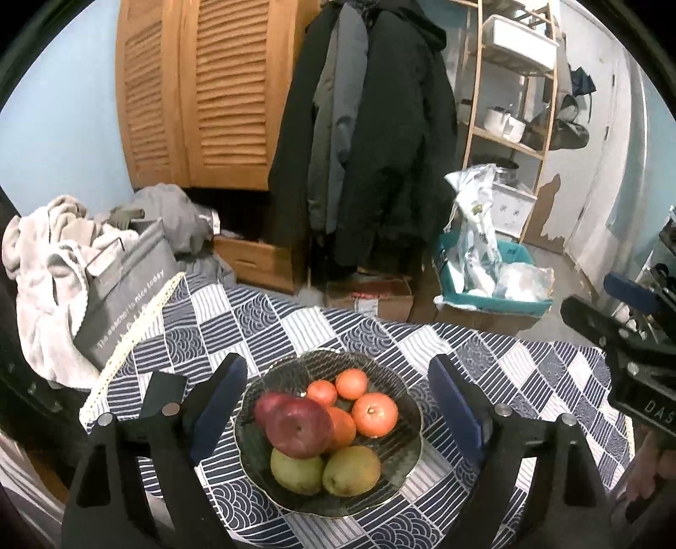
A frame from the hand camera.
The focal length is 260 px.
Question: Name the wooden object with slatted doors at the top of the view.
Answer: A wooden cabinet

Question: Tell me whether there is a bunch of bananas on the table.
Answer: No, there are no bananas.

Question: which of the point at [359, 151] and the point near [163, 391] does the camera see from farther away
Answer: the point at [359, 151]

Question: What is the true 3D distance from the point at [359, 151] to the point at [532, 356]? Roughly is fine.
Answer: 563 millimetres

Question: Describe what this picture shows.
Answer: A dark bowl of assorted fruit sits on a table with a blue and white patterned cloth, between black gripper arms, in a cluttered room with hanging jackets and a shelf.

Question: Camera distance of the patterned tablecloth near [262, 325]? Roughly is fine.
Answer: 448 millimetres

